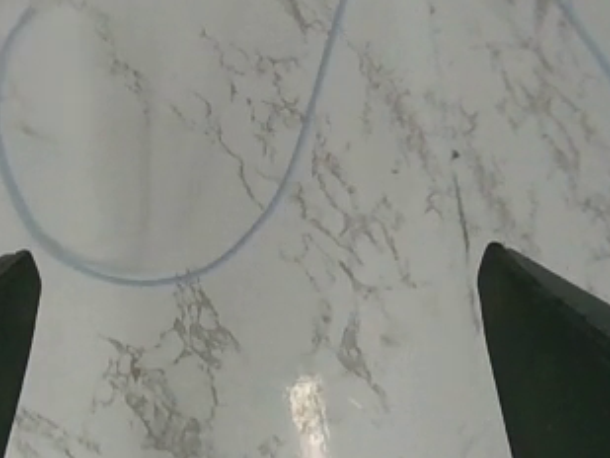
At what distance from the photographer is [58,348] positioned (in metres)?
0.370

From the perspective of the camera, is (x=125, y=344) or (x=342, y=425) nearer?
(x=125, y=344)

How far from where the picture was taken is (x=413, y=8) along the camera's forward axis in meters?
0.426

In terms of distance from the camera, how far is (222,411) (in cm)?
39.1

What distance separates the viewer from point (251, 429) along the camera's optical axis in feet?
1.296

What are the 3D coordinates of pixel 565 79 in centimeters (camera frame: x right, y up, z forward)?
(15.1, 8.7, 45.1)

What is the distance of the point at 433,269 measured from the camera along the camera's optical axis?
425 mm

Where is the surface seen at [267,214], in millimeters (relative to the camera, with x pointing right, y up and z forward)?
(-20, 8, 400)

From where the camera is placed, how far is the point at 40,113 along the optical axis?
1.216 ft

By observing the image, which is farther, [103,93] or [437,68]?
[437,68]

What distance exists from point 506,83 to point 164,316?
229mm

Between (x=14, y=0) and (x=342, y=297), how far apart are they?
224 mm

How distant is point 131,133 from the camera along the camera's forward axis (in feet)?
1.255

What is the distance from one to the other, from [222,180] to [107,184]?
0.058 m

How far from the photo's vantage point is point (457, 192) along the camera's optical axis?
1.410 feet

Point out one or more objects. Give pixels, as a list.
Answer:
- pale blue cable [271,210]

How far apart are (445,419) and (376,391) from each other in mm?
42

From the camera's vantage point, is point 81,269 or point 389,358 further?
point 389,358
